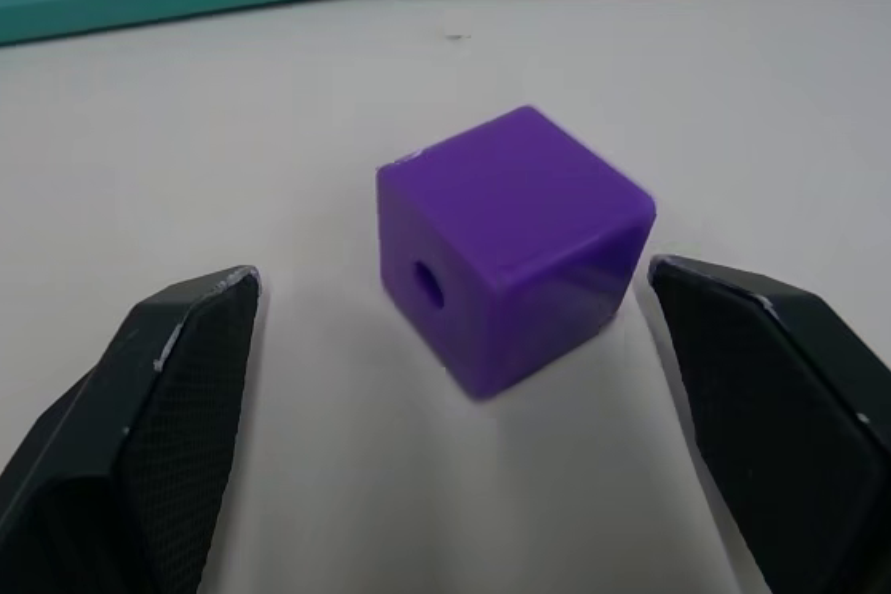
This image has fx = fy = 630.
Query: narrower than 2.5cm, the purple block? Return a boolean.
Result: False
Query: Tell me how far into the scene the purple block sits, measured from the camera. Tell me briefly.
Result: About 8.3cm from the camera.
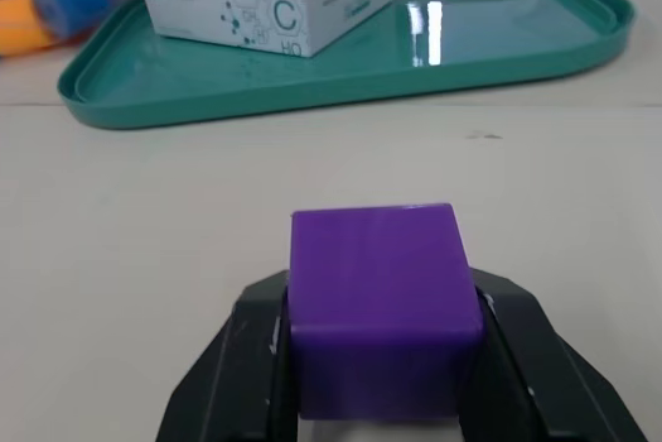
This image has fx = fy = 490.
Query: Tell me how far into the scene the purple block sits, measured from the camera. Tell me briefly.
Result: About 7.4cm from the camera.
